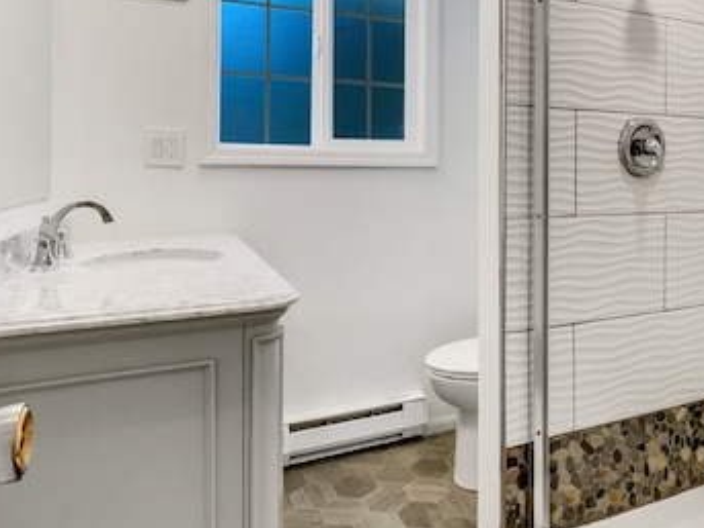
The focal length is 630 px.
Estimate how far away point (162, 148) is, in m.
2.24
